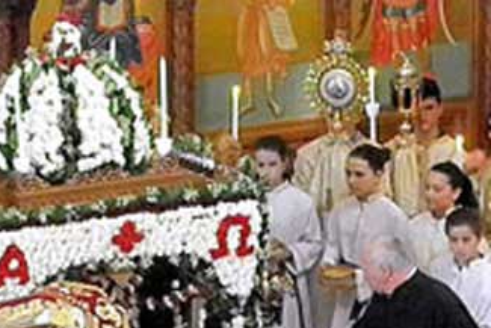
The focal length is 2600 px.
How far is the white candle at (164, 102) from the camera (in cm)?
1234.4
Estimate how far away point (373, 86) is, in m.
15.117
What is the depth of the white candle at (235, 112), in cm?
1318.0
